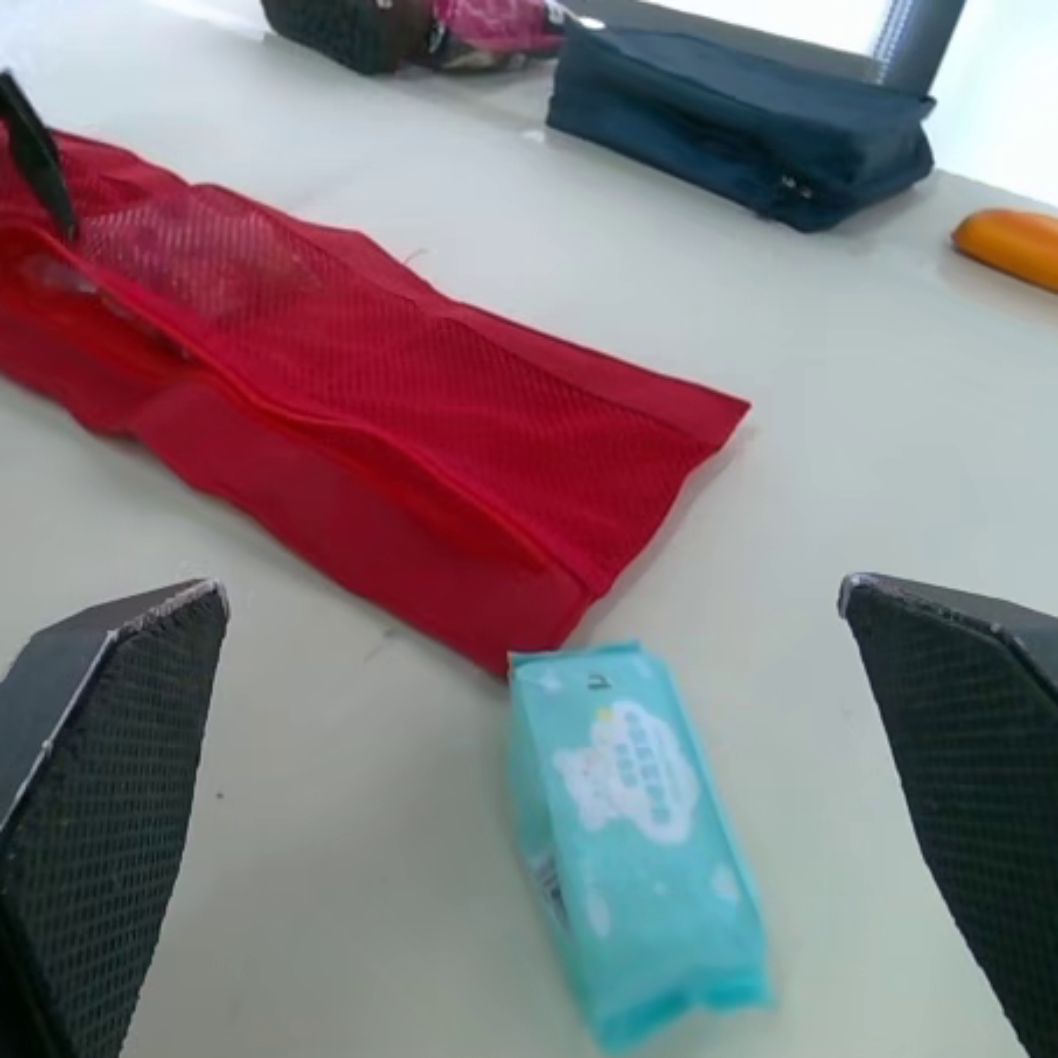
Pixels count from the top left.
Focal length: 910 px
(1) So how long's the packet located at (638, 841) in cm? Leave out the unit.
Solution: 9.2
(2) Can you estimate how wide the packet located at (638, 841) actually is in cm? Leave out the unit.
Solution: 4.8
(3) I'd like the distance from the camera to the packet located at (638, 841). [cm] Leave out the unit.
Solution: 20.4
